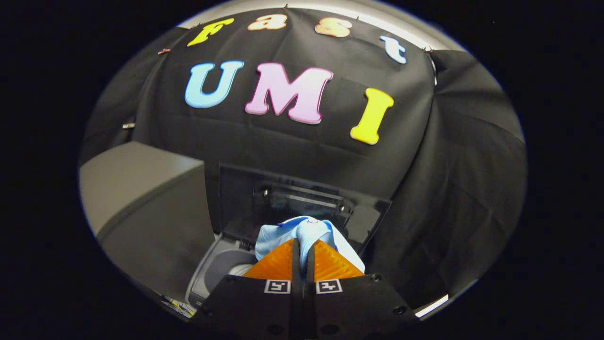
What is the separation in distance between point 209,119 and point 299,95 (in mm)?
470

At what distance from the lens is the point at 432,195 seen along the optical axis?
53.8 centimetres

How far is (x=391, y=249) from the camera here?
0.67 m

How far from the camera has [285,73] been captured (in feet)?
1.78

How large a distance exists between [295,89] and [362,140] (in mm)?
408

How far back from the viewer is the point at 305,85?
1.875ft

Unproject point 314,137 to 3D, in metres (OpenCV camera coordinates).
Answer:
(0.039, -0.177, 0.669)

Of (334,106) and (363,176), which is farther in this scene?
(363,176)

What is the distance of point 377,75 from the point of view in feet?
1.74

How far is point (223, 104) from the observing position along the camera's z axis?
58.5 cm

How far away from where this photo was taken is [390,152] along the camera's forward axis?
0.69 metres

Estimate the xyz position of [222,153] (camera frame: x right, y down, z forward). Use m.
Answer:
(-0.424, -0.109, 0.685)

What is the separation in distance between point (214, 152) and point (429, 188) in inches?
44.12

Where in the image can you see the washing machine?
[212,274]

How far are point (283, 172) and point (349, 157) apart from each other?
1.073 ft

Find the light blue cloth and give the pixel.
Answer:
[306,231]

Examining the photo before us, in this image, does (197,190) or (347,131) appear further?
(347,131)

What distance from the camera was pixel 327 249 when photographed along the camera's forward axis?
116 millimetres

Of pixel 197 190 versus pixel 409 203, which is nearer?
pixel 197 190
